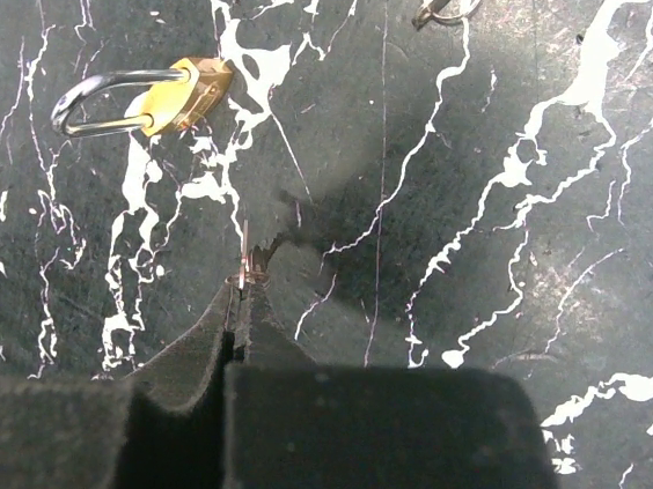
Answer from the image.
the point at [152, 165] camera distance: 196 millimeters
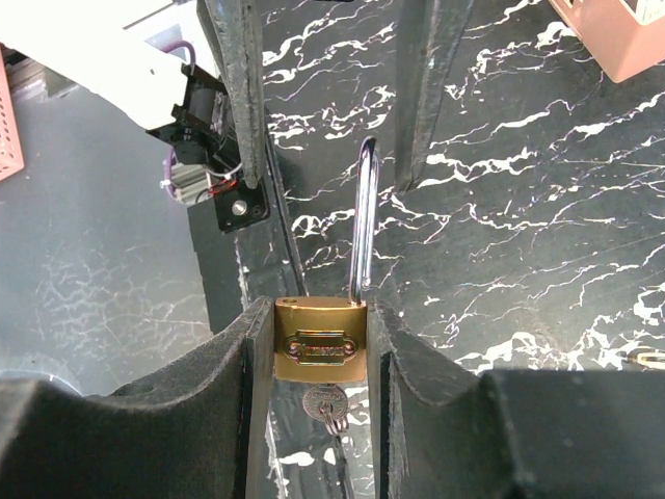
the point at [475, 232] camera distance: 472 millimeters
